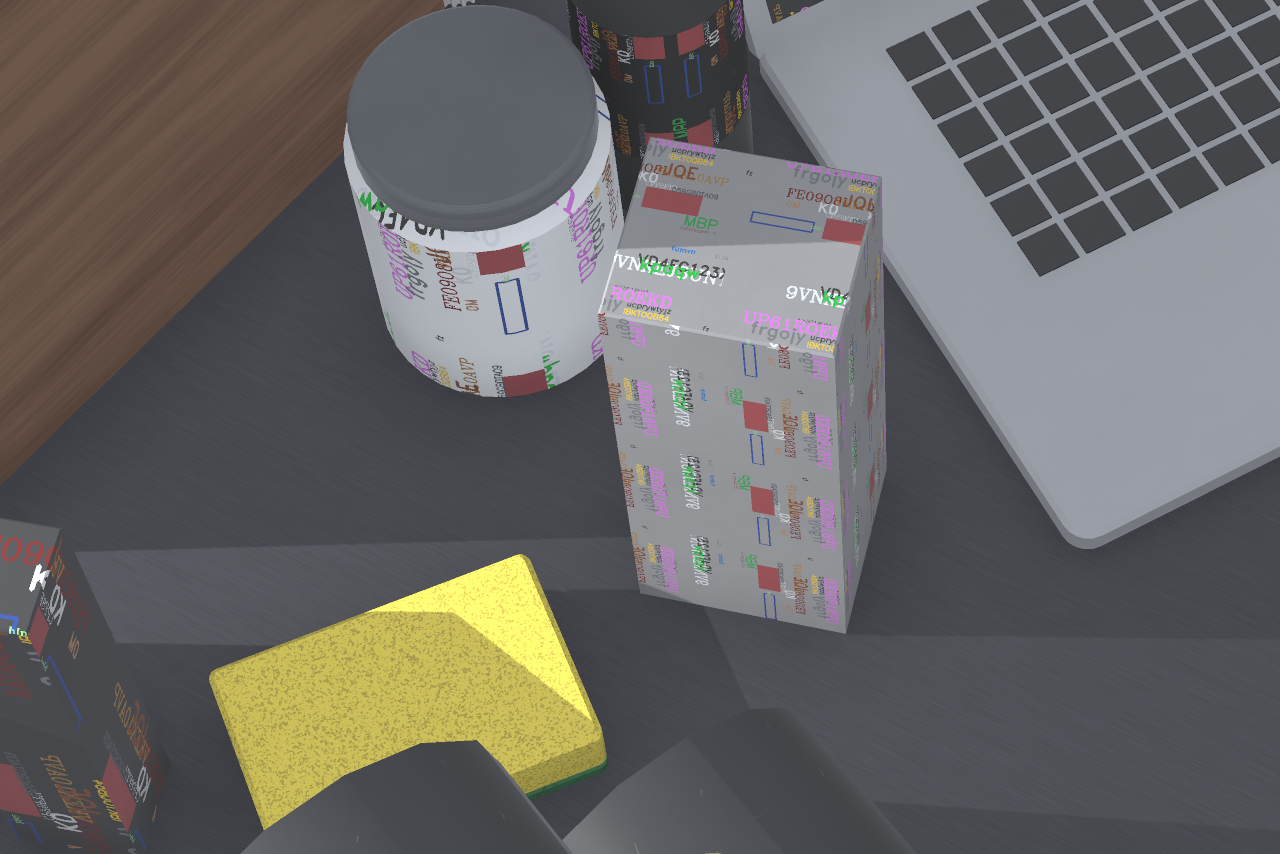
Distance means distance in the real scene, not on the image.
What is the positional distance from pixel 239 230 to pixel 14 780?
9.49 inches

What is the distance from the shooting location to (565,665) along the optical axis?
117.8 centimetres

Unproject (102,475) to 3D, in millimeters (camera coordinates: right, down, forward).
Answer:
(-189, 17, 1258)

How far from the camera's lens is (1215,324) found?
1243 mm

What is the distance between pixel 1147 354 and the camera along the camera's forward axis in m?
1.239

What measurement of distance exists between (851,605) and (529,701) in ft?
0.385

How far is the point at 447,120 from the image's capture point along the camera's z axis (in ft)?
3.846

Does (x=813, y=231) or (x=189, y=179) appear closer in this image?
(x=813, y=231)

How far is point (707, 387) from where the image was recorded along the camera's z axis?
42.51 inches

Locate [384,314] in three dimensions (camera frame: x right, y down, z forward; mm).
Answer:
(-90, -40, 1261)

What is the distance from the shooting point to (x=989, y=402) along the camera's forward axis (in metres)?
1.235

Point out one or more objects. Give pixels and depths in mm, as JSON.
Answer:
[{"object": "sponge", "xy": [415, 691], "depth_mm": 1177}, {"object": "box", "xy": [749, 379], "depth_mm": 1069}]

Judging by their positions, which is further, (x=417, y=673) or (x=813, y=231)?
(x=417, y=673)

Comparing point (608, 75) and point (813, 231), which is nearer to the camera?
point (813, 231)

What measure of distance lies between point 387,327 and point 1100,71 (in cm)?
27.4

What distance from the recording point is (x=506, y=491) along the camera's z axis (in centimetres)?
124.4

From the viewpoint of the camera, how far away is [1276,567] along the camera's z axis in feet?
3.970

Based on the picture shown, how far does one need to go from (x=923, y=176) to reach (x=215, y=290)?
0.258m
